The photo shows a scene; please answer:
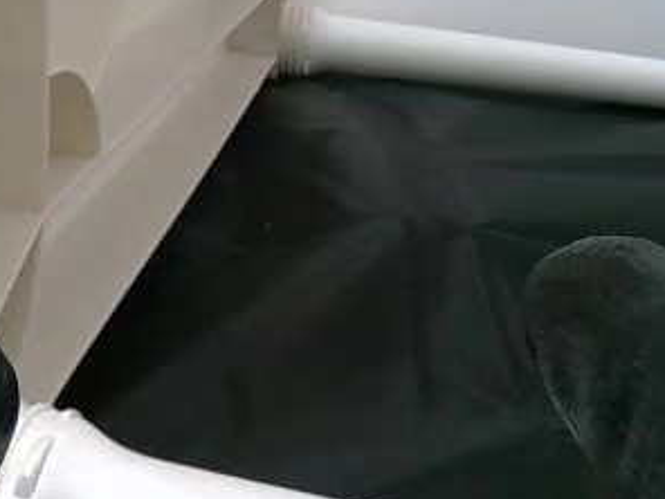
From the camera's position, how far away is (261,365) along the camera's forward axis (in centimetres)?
28.3

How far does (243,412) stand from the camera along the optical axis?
0.252m

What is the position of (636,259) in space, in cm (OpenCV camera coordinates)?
(2.9, 0.1, 9.3)

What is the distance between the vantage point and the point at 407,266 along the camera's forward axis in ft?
1.299

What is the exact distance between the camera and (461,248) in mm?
419

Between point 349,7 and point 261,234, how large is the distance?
9.96 inches

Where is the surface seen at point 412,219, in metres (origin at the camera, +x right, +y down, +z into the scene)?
(0.036, -0.014, 0.439)

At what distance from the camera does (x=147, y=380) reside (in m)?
0.257

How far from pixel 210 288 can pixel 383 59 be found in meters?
0.317

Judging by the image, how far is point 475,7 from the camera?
0.586 meters

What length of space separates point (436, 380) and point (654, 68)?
37.3 cm

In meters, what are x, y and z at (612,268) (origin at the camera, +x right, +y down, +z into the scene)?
(0.027, 0.002, 0.093)

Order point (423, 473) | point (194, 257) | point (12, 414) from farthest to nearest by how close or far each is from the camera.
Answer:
point (194, 257) → point (423, 473) → point (12, 414)

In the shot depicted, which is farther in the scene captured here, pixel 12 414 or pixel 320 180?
pixel 320 180

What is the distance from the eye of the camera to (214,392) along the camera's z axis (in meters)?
0.259

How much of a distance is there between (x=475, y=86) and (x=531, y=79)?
0.035m

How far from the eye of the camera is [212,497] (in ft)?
0.514

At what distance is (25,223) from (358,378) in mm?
130

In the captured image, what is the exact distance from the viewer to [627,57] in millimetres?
598

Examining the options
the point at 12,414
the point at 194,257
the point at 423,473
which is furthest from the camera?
the point at 194,257

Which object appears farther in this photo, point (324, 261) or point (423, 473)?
point (324, 261)

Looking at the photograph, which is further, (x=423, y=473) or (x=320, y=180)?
(x=320, y=180)

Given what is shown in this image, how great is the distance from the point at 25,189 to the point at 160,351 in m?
0.097
